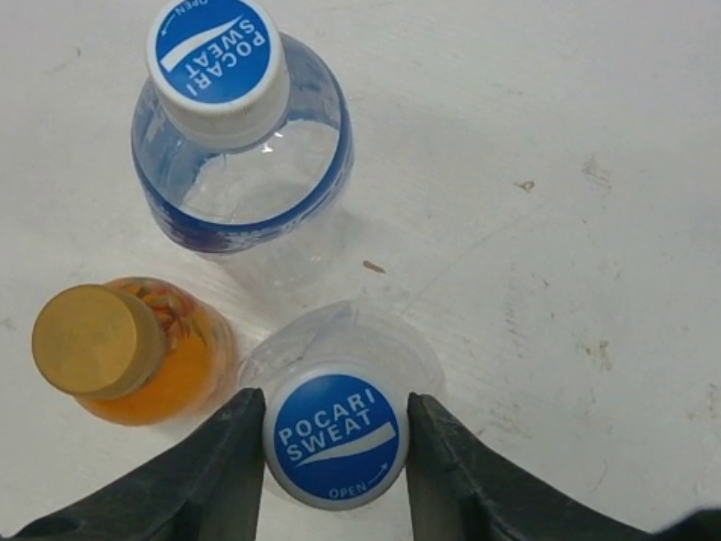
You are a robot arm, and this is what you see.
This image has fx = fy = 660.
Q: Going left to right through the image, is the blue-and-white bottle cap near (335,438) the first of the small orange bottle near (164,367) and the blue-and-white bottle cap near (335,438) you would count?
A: No.
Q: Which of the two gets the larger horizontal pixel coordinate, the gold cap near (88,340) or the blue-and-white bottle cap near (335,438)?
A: The blue-and-white bottle cap.
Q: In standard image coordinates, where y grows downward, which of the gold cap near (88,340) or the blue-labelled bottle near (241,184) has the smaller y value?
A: The blue-labelled bottle.
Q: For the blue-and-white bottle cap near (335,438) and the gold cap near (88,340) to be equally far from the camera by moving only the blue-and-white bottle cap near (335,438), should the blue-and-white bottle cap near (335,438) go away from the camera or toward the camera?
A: Away from the camera.
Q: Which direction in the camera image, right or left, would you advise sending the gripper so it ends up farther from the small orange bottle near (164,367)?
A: Right.
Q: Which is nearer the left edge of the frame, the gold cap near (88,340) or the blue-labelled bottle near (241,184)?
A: The gold cap.
